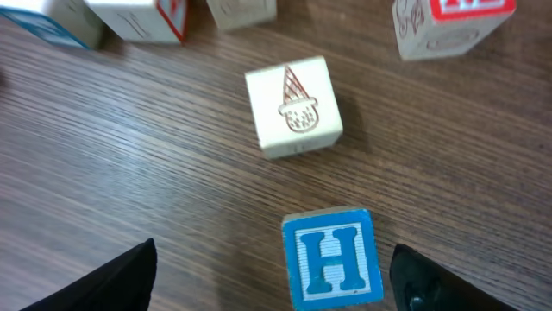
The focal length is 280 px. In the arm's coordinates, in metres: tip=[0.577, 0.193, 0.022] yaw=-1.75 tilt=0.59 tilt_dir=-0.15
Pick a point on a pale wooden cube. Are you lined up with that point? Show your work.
Pale wooden cube: pixel (144, 21)
Going straight down, the gripper lands at: (274, 243)
Gap right in the image ~ -0.059 m
Gap up in the image ~ 0.099 m
Image right, in the arm's axes = (cos(yaw), sin(yaw)) = (cos(-1.75), sin(-1.75)) = (-0.178, -0.984)
Image up, in the arm's axes = (-sin(yaw), cos(yaw)) = (0.984, -0.178)
Move = gap right * image right + gap up * image up = -0.059 * (-0.178, -0.984) + 0.099 * (0.984, -0.178) = (0.108, 0.040) m
Target = tip + move = (0.577, 0.193) + (0.108, 0.040) = (0.685, 0.233) m
Distance to move = sqrt(0.108**2 + 0.040**2) = 0.115 m
Lined up (within 0.02 m)? 0.115 >= 0.02, so no
